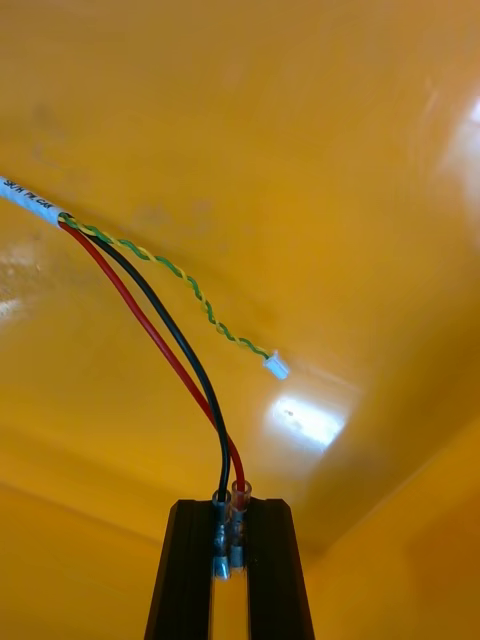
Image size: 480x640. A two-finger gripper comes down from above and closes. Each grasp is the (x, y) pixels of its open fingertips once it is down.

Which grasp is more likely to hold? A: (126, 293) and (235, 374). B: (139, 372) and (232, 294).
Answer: B

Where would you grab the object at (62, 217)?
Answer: [[159, 350], [200, 313]]

